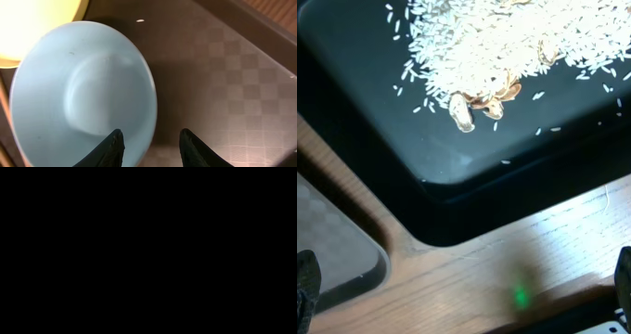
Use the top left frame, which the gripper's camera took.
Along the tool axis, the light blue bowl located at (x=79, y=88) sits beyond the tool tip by 4.6 centimetres.
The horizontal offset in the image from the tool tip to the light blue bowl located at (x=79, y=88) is 6.0 centimetres left.
